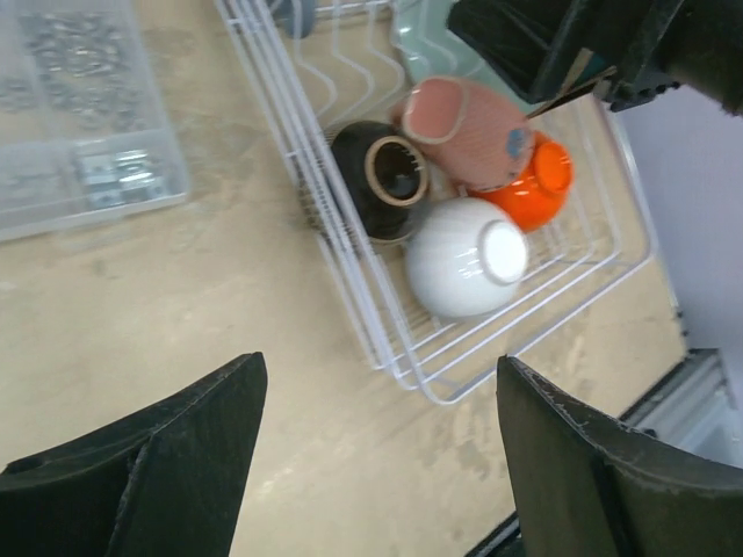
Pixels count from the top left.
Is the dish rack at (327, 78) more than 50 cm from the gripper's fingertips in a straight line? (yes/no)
no
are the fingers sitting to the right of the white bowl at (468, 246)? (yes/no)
no
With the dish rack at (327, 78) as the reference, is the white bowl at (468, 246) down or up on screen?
down
